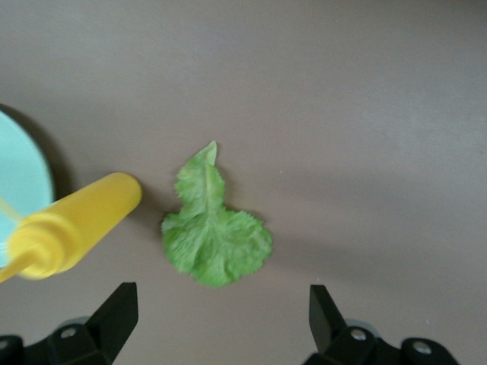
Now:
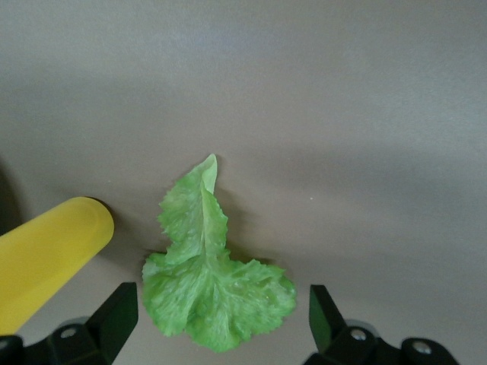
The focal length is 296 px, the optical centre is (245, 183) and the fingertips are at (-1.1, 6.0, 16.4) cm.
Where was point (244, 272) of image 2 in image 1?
[235, 220]
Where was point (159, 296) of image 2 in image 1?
[174, 242]
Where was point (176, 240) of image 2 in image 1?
[187, 202]
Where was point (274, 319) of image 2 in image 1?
[256, 261]
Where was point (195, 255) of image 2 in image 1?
[200, 212]
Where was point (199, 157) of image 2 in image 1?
[204, 143]
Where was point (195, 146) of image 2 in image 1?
[201, 135]
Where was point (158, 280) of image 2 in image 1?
[173, 232]
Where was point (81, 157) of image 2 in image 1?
[118, 143]
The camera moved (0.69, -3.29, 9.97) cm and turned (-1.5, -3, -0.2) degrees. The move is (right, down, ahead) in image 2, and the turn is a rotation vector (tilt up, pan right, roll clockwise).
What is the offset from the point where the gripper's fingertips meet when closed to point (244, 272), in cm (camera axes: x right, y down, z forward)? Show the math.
In image 1: (235, 220)
Lens distortion: small
Corrected for the turn = (235, 220) rotated by (1.5, 3, 0.2) degrees = (250, 212)
Shift in y = 212 − 272 = -60 px
Pixels from centre = 212 − 183 = 29 px
Depth = (focal length × move down − pixels from centre × move ahead) ÷ shift = (296 × (-3.29) − 29 × 9.97) ÷ (-60) = (-973.84 − 289.13) ÷ (-60) = -1262.97 ÷ (-60) = 21.0 cm
Right of the camera = (x − centre x) × depth ÷ focal length = (244 − 245) × 21.0 ÷ 296 = -0.1 cm
Down from the camera = (y − centre y) × depth ÷ focal length = (272 − 183) × 21.0 ÷ 296 = 6.3 cm
Offset = (right, down, depth) − fingertips = (-0.1, 6.3, 21.0) − (-1.1, 6.0, 16.4) = (1.0, 0.3, 4.6) cm
Would the fingertips close on that exact spot? no
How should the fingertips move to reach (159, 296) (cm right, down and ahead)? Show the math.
In image 1: (174, 242)
Lens distortion: small
Corrected for the turn = (174, 242) rotated by (1.5, 3, 0.2) degrees = (190, 233)
Shift in y = 233 − 296 = -63 px
Pixels from centre = 233 − 183 = 50 px
Depth = (focal length × move down − pixels from centre × move ahead) ÷ shift = (296 × (-3.29) − 50 × 9.97) ÷ (-63) = (-973.84 − 498.5) ÷ (-63) = -1472.34 ÷ (-63) = 23.4 cm
Right of the camera = (x − centre x) × depth ÷ focal length = (159 − 245) × 23.4 ÷ 296 = -6.8 cm
Down from the camera = (y − centre y) × depth ÷ focal length = (296 − 183) × 23.4 ÷ 296 = 8.9 cm
Offset = (right, down, depth) − fingertips = (-6.8, 8.9, 23.4) − (-1.1, 6.0, 16.4) = (-5.7, 2.9, 7.0) cm
Would the fingertips close on that exact spot? no
